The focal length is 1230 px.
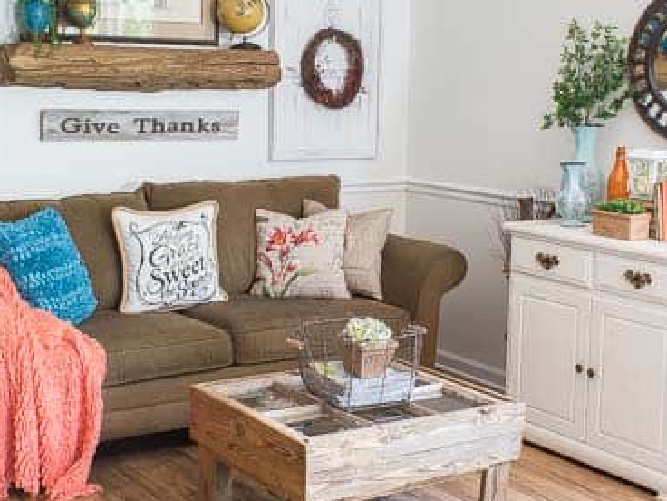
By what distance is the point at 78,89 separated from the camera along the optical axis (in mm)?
4975

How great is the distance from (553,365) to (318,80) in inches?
72.2

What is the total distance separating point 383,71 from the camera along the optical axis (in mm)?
5840

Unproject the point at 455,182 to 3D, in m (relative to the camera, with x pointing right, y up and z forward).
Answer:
(0.57, 0.31, 5.68)

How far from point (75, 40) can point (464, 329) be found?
7.10 feet

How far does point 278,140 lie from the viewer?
553 centimetres

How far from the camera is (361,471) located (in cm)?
346

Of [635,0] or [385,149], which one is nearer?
[635,0]

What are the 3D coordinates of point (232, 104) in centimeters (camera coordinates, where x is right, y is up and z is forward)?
(-44, 64, 539)

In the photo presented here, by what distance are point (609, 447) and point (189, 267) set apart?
1713 mm

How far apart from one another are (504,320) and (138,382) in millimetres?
1841

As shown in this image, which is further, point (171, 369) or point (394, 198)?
point (394, 198)

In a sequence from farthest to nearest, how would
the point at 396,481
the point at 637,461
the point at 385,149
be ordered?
1. the point at 385,149
2. the point at 637,461
3. the point at 396,481

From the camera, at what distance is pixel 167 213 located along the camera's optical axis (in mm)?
4812

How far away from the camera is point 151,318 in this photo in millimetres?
4532

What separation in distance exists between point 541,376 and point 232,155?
5.71 ft

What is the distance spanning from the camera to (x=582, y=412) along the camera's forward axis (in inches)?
173

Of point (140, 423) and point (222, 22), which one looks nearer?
point (140, 423)

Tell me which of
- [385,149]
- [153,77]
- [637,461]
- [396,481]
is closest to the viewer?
[396,481]

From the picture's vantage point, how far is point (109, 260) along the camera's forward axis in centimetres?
473

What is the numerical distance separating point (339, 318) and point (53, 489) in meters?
1.27

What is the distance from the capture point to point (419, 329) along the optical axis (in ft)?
12.6

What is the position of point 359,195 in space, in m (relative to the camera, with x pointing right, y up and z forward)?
(0.13, 0.26, 5.85)
